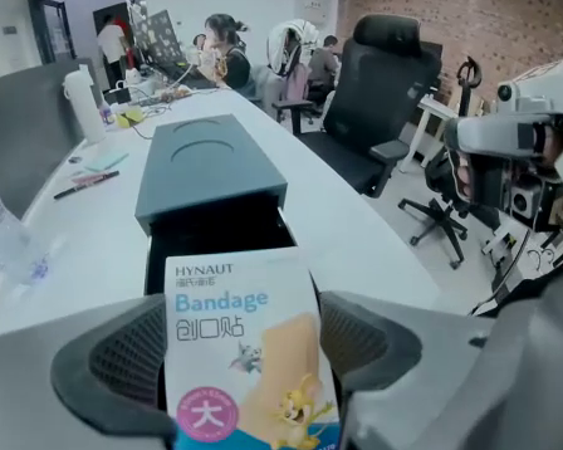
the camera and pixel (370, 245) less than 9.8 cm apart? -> no
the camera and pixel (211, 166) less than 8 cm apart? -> no
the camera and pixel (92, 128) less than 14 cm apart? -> no
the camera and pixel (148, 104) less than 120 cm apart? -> yes
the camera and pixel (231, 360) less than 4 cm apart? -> no
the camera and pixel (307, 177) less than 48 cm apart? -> yes
